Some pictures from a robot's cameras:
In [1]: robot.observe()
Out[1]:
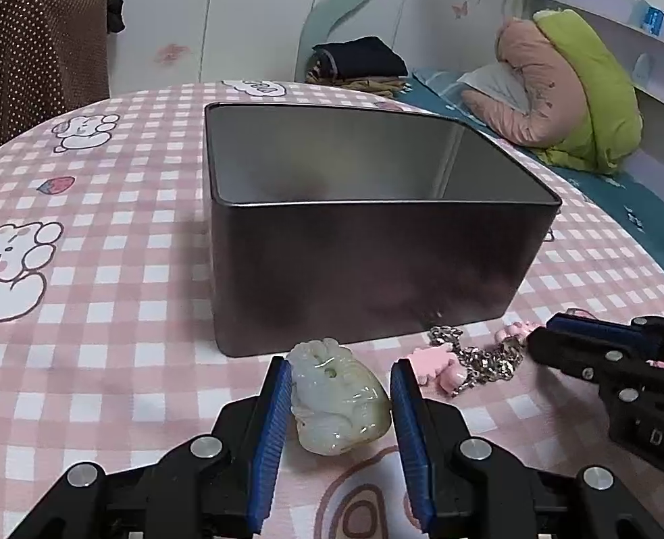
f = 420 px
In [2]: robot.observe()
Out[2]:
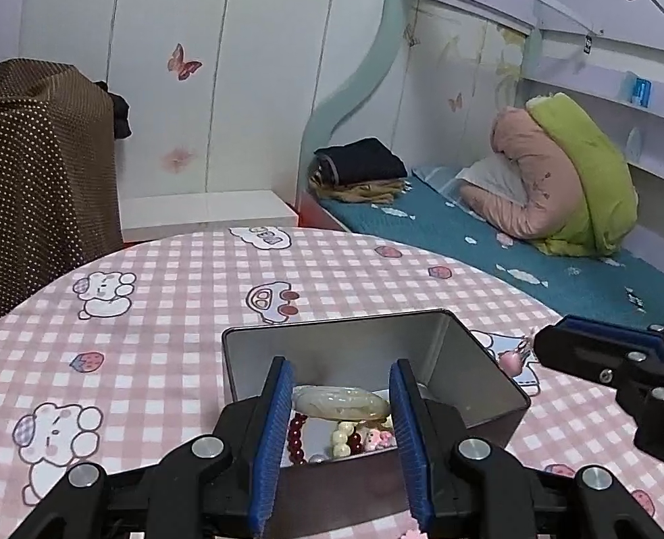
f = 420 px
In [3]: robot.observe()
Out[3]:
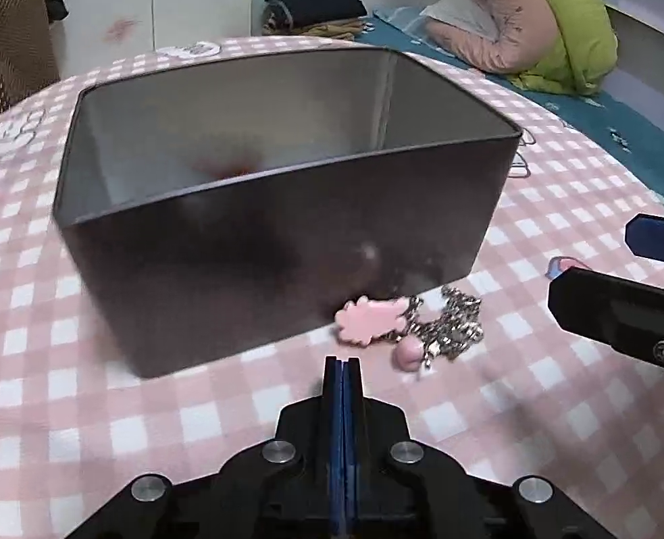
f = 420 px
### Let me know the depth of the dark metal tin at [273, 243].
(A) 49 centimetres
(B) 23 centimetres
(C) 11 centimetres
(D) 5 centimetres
C

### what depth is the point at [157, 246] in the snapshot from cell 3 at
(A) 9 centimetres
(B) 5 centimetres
A

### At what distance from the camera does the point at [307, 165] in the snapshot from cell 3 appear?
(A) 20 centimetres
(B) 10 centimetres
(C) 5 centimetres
B

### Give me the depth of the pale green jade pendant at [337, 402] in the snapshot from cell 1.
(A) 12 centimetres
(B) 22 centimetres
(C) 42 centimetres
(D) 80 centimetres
A

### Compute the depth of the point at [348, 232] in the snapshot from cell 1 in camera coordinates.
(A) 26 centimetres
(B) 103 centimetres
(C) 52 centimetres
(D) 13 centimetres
D

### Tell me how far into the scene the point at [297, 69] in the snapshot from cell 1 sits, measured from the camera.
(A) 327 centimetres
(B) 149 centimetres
B

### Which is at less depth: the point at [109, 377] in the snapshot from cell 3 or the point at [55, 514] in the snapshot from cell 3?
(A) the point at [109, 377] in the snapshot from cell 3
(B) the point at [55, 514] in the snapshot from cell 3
B

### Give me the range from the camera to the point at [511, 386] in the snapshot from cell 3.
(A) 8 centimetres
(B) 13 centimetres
B

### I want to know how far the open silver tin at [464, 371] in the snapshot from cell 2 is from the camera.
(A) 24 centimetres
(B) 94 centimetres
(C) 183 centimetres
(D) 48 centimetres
A

